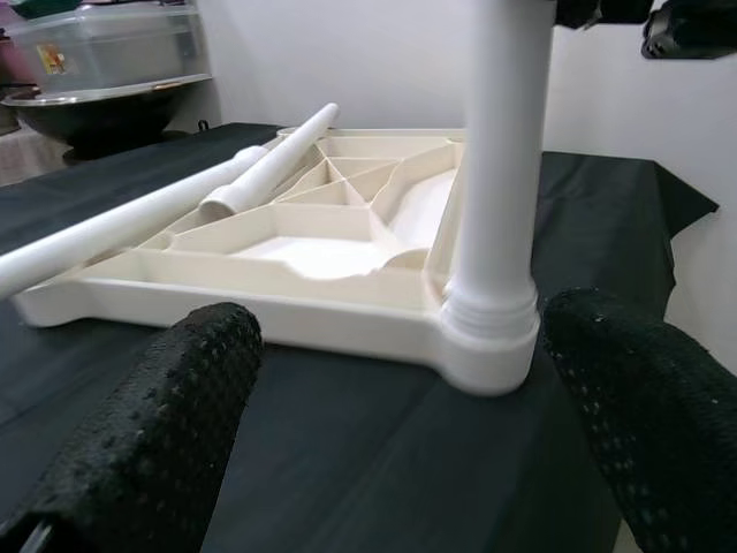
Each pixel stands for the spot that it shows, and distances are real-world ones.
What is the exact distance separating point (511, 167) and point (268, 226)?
0.914 ft

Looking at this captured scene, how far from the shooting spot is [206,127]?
38.05 inches

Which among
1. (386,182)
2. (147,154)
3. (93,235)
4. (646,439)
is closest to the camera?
(646,439)

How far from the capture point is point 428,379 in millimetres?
281

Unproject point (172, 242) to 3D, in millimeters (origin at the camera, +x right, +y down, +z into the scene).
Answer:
(-166, -27, 388)

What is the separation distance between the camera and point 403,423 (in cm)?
25.5

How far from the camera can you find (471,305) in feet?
0.82

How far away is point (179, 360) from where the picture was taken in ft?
0.23

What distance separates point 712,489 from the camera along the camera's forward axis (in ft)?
0.19

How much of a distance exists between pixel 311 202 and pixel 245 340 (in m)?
0.38

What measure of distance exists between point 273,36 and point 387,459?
794 mm

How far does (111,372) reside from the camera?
0.30 meters

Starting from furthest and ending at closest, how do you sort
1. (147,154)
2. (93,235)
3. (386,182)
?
(147,154)
(386,182)
(93,235)

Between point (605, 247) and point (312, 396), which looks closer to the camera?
point (312, 396)

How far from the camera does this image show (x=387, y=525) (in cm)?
20.6

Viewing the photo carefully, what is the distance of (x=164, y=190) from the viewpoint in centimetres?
43.3

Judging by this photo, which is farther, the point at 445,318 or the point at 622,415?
the point at 445,318

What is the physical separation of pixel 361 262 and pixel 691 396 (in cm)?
33.7

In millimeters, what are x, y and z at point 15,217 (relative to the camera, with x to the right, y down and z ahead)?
(-416, -68, 544)

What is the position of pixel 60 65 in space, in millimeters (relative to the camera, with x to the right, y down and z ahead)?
(-562, -380, 841)

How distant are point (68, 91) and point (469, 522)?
99.2 cm

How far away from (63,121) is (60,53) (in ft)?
0.39

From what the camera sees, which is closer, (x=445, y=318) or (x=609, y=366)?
(x=609, y=366)
